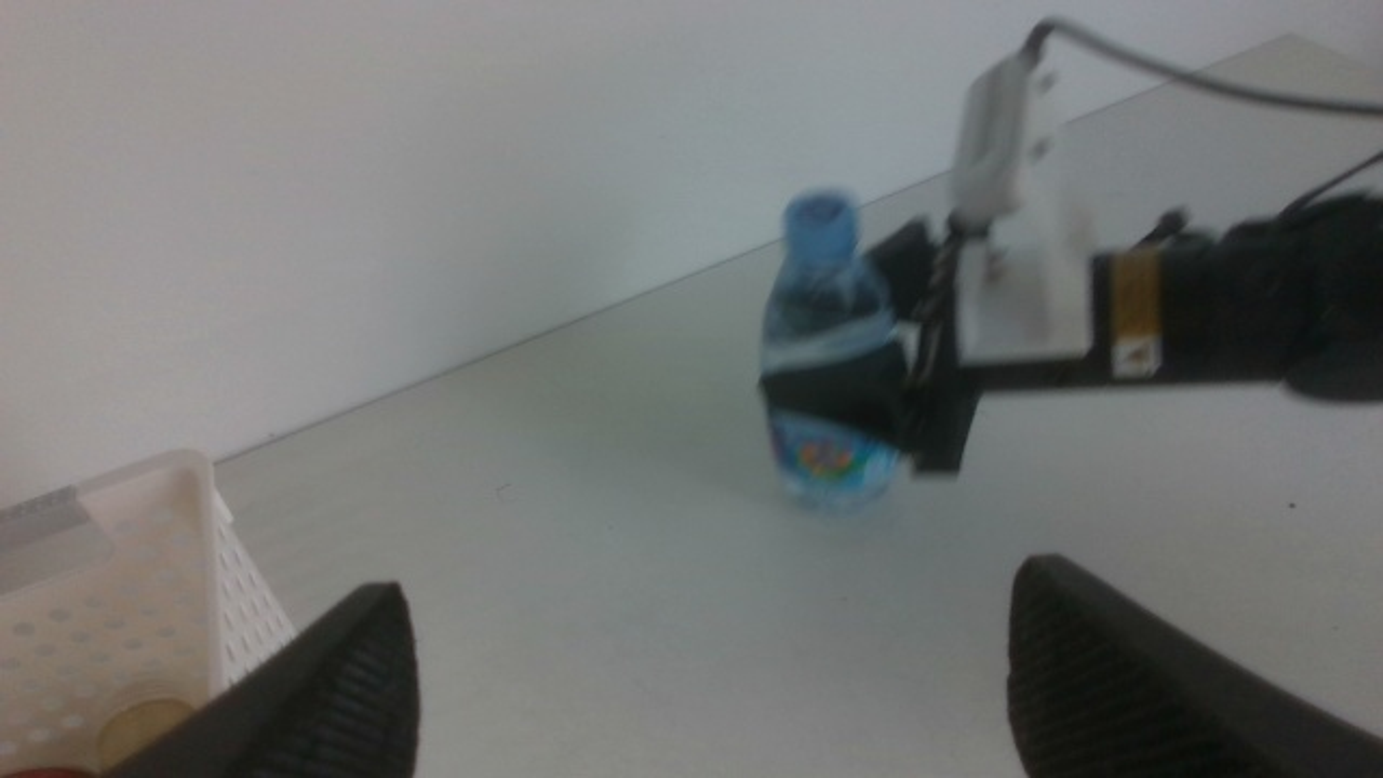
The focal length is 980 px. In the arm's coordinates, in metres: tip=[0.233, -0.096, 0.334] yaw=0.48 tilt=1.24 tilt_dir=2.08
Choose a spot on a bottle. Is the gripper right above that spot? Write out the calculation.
Bottle: pixel (828, 454)
Going straight down, the gripper lands: below the picture
Gap right in the picture ≈ 0.033 m
Gap up in the picture ≈ 0.251 m
Picture right, in the arm's axes = (cos(yaw), sin(yaw)) = (cos(0.48), sin(0.48)) = (0.887, 0.462)
Picture up, in the arm's axes = (-sin(yaw), cos(yaw)) = (-0.462, 0.887)
Move = gap right × picture right + gap up × picture up = 0.033 × (0.887, 0.462) + 0.251 × (-0.462, 0.887) = (-0.087, 0.238) m
Target = tip + move = (0.233, -0.096) + (-0.087, 0.238) = (0.146, 0.142) m
Length of the move = √((-0.087)² + 0.238²) = 0.253 m
Lined up (within 0.02 m)? 0.253 ≥ 0.02, so no
